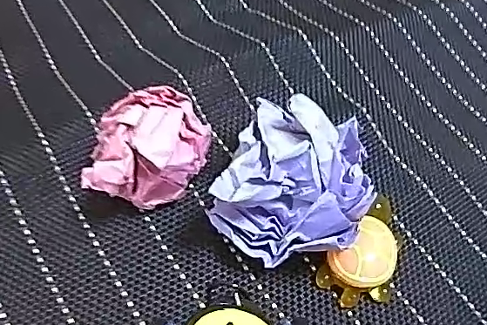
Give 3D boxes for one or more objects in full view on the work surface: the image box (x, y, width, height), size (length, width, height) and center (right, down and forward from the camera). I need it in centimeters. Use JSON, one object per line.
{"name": "purple crumpled paper", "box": [207, 94, 168, 174], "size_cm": [4.9, 4.8, 3.8], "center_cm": [1.6, 0.9, 17.7]}
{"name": "pink crumpled paper", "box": [81, 85, 132, 125], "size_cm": [4.2, 3.1, 3.5], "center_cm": [-3.3, 0.2, 17.8]}

